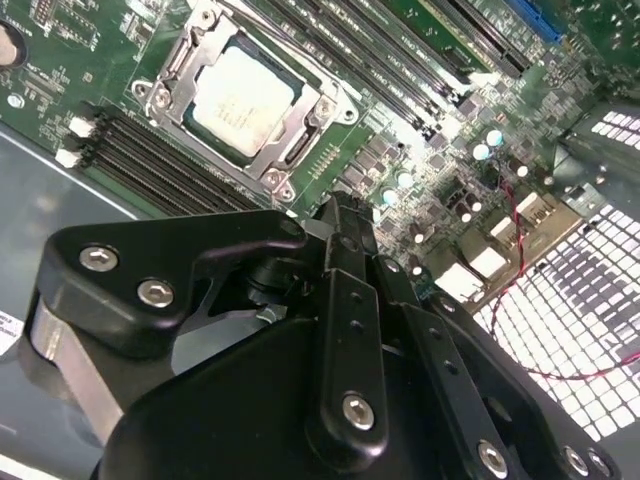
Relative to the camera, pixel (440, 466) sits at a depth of 6.7 centimetres.
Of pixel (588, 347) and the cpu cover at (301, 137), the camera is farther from the cpu cover at (301, 137).
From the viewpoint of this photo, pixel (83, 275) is 6.5 centimetres away.
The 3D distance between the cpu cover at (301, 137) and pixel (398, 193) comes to 6.3 centimetres.
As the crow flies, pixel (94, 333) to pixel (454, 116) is 17.6 centimetres.
